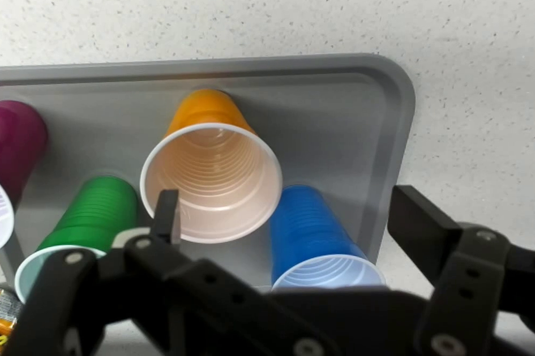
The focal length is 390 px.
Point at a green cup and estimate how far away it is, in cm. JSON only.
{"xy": [99, 215], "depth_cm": 32.3}
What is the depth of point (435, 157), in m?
0.392
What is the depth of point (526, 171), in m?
0.405
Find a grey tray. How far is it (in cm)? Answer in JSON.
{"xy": [325, 103], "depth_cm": 35.7}
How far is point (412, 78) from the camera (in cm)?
34.9
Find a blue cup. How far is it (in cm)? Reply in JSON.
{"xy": [318, 257], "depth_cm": 29.1}
